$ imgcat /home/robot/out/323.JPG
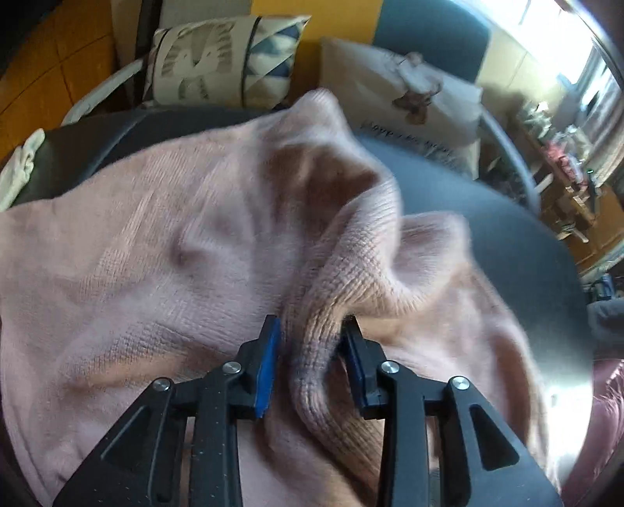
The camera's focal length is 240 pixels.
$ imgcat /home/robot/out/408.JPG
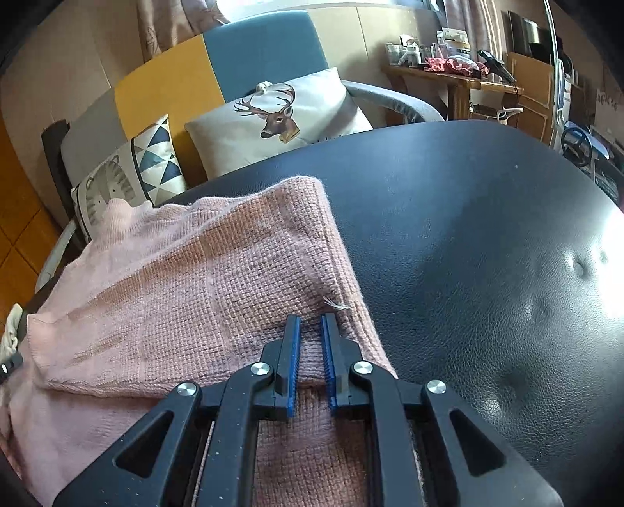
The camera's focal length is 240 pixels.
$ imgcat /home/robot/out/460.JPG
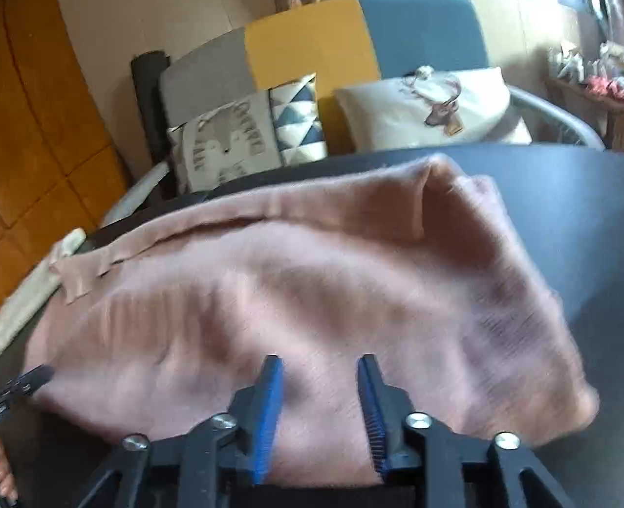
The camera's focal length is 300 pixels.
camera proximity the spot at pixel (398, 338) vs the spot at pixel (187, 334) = spot at pixel (398, 338)
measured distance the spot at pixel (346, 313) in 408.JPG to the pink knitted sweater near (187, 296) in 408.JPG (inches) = 4.0
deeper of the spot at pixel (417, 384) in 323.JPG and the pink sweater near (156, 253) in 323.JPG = pink sweater near (156, 253) in 323.JPG
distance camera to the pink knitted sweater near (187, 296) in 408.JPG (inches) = 5.6
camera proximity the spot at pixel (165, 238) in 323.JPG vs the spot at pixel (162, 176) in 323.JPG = spot at pixel (165, 238) in 323.JPG
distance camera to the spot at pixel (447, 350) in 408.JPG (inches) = 4.1
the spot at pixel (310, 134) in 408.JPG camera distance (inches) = 22.9
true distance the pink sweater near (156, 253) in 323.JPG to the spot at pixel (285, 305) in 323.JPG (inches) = 3.8
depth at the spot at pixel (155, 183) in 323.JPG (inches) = 6.6
